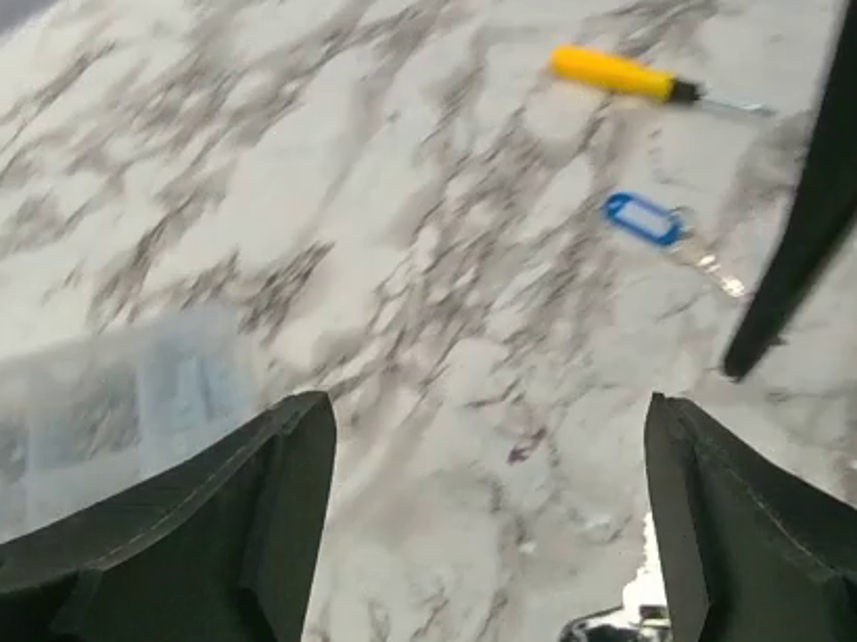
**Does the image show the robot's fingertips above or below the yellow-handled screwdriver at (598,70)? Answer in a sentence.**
In the image, the robot's fingertips are below the yellow-handled screwdriver at (598,70).

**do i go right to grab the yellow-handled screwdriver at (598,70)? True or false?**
True

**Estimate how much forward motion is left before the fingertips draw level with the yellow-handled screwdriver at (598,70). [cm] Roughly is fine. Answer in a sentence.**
Along the tool axis, the yellow-handled screwdriver at (598,70) sits beyond the tool tip by 37 cm.

